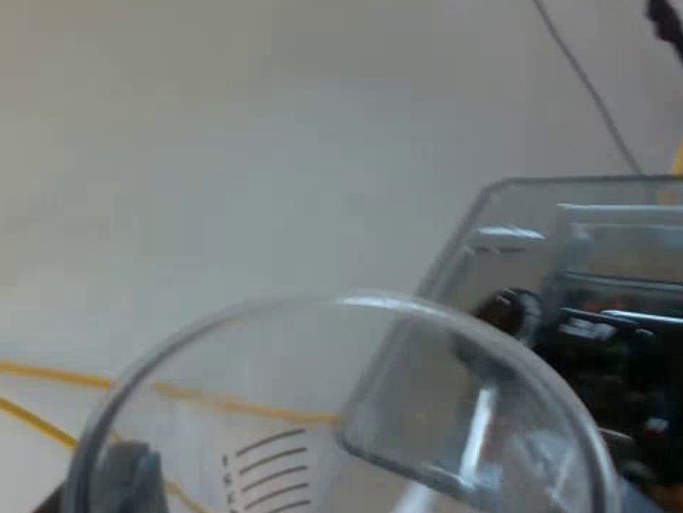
Point x=149, y=307 appears at a camera distance of 97 centimetres.
Point x=51, y=442 lies at roughly 92 centimetres from the camera.
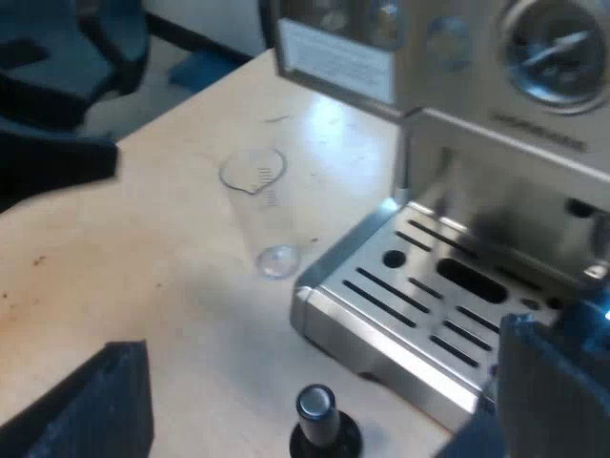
Point x=579, y=69 appears at a camera distance of 19 centimetres.
Point x=586, y=232 lies at roughly 38 centimetres from the camera.
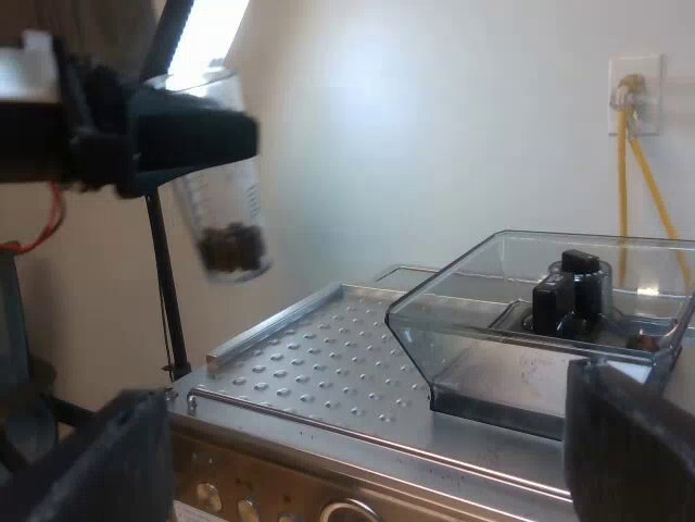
The bean hopper near x=543, y=315 appears at a camera distance of 36 centimetres.
Point x=273, y=19 lies at roughly 140 centimetres from the camera.
